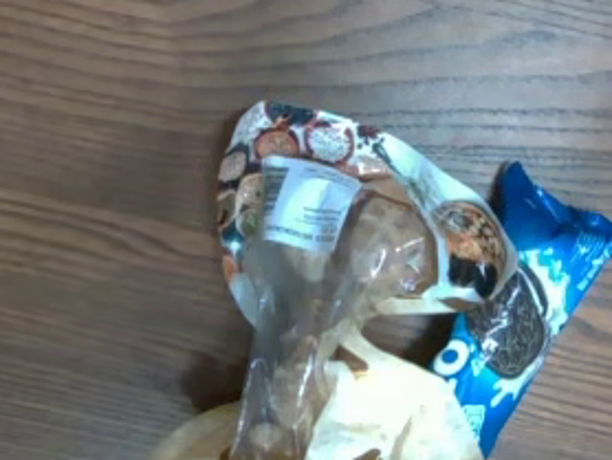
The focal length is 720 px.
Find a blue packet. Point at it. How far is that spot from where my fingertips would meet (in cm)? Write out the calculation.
Where the fingertips would meet: pixel (328, 458), depth ≈ 9.5 cm
Blue packet: pixel (569, 238), depth ≈ 29.9 cm
Forward = object depth − fingertip depth = 29.9 − 9.5 = 20.4 cm
Right of the fingertips ≈ 9.8 cm
Down from the fingertips ≈ -2.0 cm
Total distance = √(forward² + right² + down²) = √(20.4² + 9.8² + (-2.0)²) = 22.7 cm
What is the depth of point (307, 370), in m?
0.279
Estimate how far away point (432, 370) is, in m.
0.302
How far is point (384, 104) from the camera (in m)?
0.324
